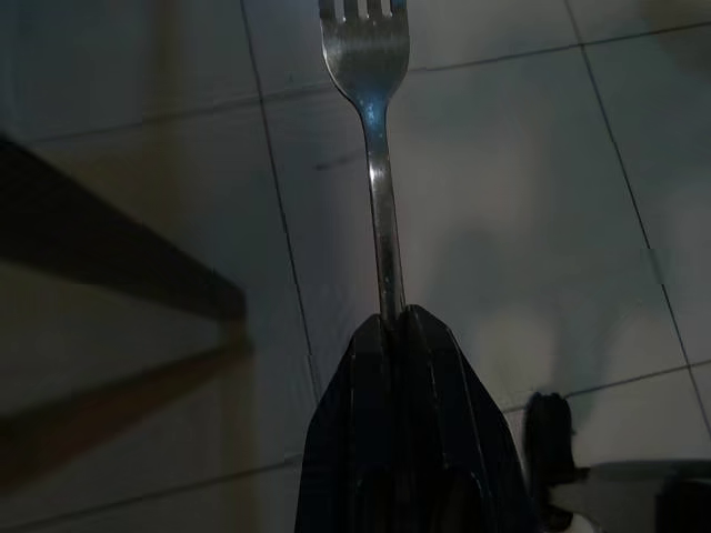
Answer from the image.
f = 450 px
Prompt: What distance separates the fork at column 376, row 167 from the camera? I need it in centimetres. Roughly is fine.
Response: 11 cm

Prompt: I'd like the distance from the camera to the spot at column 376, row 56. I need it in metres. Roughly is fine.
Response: 0.12 m

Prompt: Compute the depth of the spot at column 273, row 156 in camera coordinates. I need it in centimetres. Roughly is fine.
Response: 77 cm

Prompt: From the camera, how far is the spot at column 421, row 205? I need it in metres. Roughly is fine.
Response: 0.75 m

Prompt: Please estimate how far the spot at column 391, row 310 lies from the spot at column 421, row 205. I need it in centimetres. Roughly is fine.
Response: 66 cm

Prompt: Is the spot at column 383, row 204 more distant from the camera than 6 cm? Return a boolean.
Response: true

